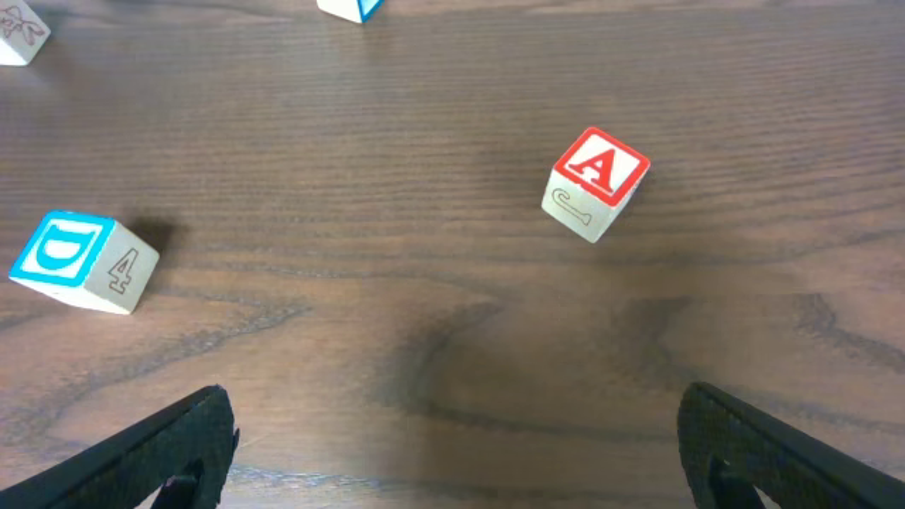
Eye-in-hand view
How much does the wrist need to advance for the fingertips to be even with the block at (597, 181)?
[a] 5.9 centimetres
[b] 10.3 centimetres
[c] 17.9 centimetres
b

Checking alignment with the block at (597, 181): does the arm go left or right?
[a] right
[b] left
a

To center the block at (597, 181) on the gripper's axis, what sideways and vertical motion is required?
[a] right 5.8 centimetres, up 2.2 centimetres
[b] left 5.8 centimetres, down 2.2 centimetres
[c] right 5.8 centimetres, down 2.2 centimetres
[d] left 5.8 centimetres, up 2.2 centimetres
a

